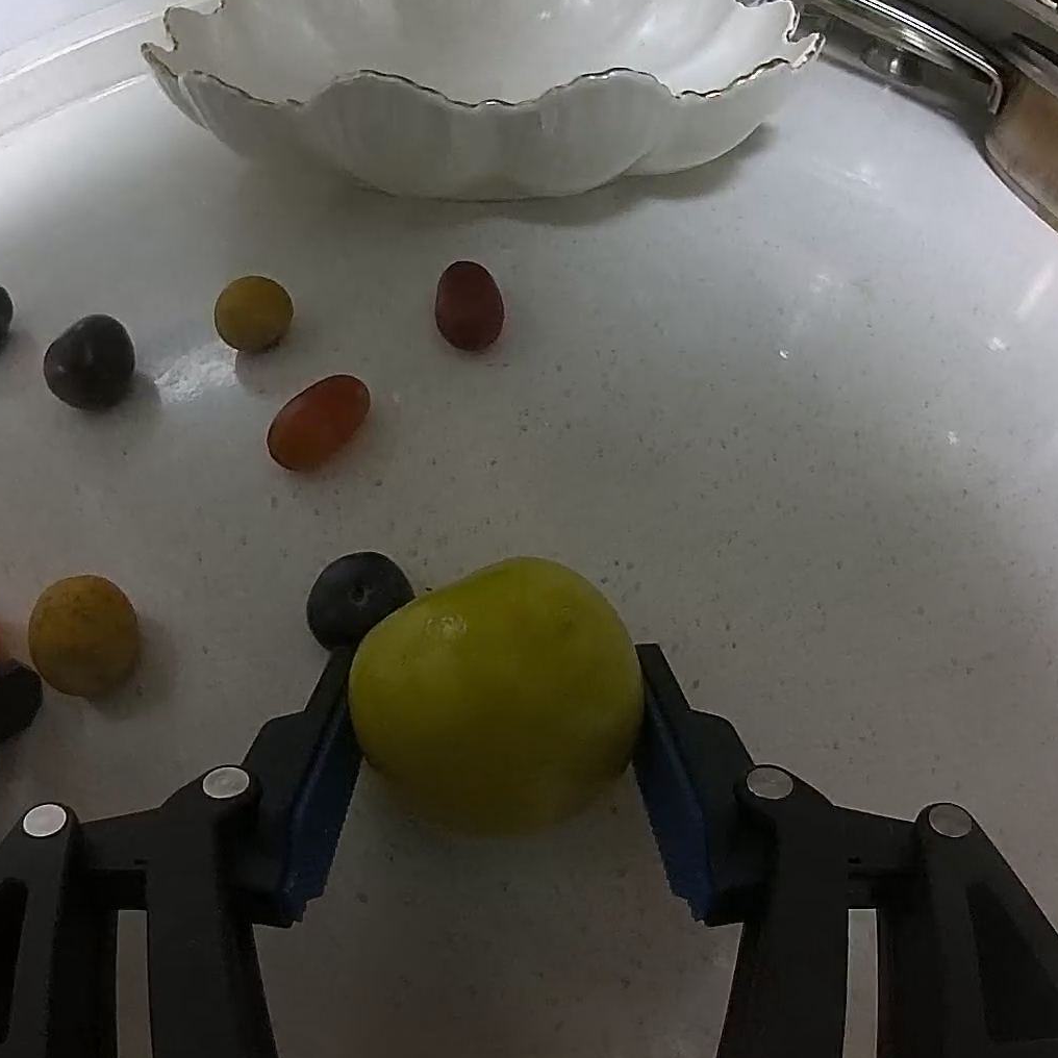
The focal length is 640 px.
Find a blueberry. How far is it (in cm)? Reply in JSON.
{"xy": [359, 593], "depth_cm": 12.4}
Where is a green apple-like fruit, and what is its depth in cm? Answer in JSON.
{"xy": [495, 708], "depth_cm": 8.4}
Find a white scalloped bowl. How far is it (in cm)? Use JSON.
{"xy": [475, 124], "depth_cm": 14.9}
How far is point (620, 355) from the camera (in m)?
0.177
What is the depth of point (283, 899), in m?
0.060
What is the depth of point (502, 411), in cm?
16.5
